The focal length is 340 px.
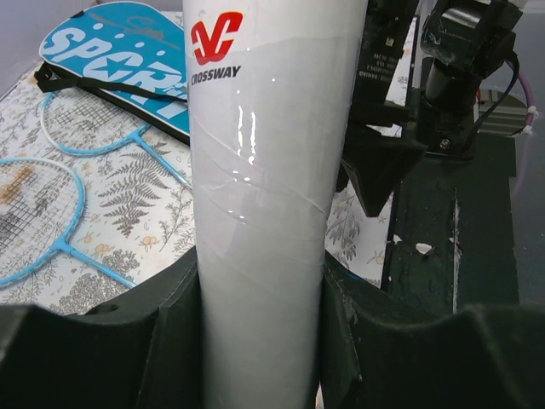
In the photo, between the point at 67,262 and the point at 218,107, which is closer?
the point at 218,107

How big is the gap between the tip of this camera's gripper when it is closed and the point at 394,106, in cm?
16.6

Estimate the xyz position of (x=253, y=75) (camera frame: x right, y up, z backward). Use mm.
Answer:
(-3, 33, -84)

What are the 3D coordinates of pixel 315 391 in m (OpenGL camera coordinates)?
(0.016, -0.061, -0.109)

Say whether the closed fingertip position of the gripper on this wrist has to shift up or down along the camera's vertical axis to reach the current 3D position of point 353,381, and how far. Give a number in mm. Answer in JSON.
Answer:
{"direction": "down", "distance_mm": 21}

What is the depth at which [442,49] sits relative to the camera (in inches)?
14.33

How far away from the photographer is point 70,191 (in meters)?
0.461

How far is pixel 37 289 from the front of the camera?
383 millimetres

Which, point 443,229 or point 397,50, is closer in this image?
point 397,50

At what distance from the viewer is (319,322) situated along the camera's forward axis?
0.350ft

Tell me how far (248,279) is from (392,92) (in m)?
0.479

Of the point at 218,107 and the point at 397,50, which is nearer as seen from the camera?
the point at 218,107

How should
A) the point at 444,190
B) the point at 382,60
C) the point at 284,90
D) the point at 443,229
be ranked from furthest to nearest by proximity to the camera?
1. the point at 444,190
2. the point at 443,229
3. the point at 382,60
4. the point at 284,90

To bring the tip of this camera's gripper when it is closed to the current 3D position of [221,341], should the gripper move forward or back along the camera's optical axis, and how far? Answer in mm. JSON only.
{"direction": "back", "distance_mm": 52}

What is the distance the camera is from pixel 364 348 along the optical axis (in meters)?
0.066

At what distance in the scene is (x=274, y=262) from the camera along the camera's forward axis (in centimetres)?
9.1

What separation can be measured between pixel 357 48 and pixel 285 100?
30 mm

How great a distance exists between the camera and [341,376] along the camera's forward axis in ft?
0.278

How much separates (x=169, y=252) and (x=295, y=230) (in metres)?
0.323

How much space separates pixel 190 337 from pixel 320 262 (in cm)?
4.5

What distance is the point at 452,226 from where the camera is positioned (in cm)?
36.1

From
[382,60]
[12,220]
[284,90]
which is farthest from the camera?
[12,220]

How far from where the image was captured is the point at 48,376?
0.041 metres

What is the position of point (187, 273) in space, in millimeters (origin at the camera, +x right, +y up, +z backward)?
(-24, -20, -103)

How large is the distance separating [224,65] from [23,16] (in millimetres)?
828

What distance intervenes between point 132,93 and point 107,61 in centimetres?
13.8

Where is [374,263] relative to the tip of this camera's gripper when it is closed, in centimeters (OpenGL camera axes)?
(11.4, -4.0, -19.8)
